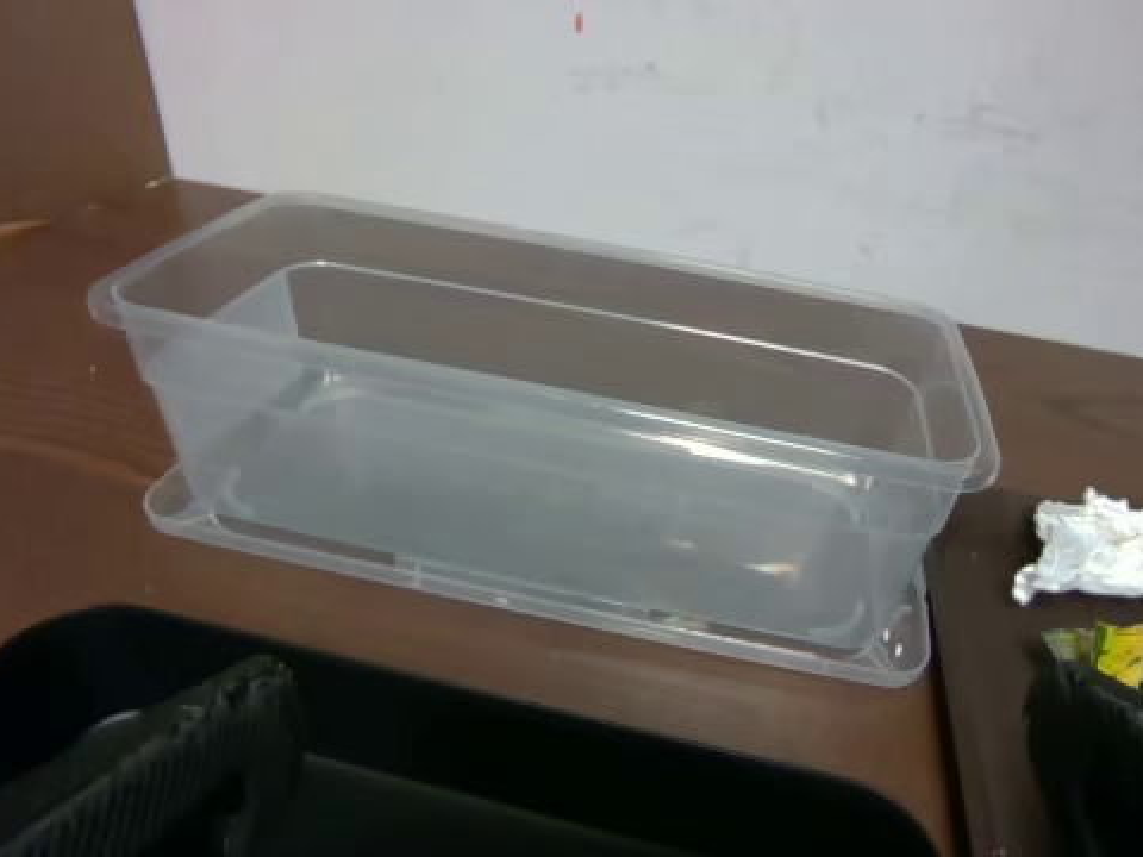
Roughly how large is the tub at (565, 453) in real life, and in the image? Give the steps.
Real span ≈ 28.9 cm
Edge pixels: (128, 343), (951, 506)
Apparent span = √((951 − 128)² + (506 − 343)²) = 839 px
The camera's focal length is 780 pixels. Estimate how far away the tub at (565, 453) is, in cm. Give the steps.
Distance from the camera = focal length × real span / apparent span = 780 × 28.9 / 839 = 26.9 cm
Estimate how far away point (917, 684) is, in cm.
29.5
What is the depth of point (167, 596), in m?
0.29
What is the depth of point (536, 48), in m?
0.55
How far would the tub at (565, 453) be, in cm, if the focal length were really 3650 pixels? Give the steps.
Distance from the camera = focal length × real span / apparent span = 3650 × 28.9 / 839 = 125.7 cm
